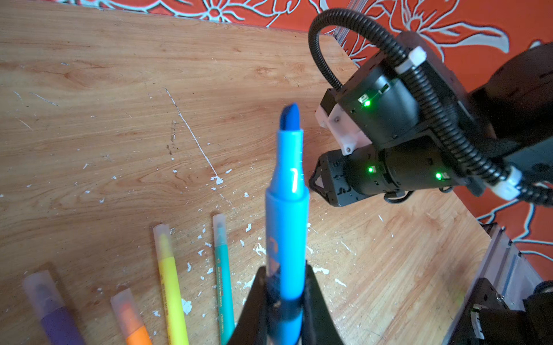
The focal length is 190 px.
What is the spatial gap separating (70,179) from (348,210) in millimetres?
381

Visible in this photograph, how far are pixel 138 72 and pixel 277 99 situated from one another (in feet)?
0.799

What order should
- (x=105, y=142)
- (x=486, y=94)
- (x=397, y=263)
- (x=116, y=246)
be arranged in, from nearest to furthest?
(x=486, y=94), (x=116, y=246), (x=105, y=142), (x=397, y=263)

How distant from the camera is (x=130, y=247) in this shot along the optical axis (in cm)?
20.7

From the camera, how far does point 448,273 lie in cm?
36.1

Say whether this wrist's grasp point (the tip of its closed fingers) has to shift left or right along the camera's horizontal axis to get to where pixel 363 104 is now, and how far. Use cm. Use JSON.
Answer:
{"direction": "right", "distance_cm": 7.1}

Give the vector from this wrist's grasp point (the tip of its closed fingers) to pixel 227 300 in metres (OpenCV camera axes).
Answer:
(-0.057, 0.086, 0.115)

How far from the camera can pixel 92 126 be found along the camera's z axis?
0.247m

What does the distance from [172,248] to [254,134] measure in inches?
7.99

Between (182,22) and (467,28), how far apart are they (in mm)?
671

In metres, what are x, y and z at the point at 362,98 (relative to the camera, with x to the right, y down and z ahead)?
(0.070, -0.054, 0.164)

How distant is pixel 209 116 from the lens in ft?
1.063

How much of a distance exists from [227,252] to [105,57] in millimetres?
340

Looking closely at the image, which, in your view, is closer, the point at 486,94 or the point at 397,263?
the point at 486,94

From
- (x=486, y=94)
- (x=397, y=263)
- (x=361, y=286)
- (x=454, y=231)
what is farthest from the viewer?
(x=454, y=231)

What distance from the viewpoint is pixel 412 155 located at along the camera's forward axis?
0.577 ft

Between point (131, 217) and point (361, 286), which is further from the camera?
point (361, 286)

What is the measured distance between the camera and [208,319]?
8.06 inches

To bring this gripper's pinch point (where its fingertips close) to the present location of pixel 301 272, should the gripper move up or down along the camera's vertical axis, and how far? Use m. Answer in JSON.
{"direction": "up", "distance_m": 0.017}

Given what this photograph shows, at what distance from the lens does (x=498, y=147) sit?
141mm

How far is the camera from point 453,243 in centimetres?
40.6

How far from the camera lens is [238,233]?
0.256m

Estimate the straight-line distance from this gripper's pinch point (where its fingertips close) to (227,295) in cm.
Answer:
15.4

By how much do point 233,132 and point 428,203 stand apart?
1.477 ft

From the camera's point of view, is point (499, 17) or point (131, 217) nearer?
point (131, 217)

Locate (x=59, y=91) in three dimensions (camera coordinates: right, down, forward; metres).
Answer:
(-0.288, -0.092, 0.252)

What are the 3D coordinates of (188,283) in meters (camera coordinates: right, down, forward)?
(-0.100, 0.120, 0.212)
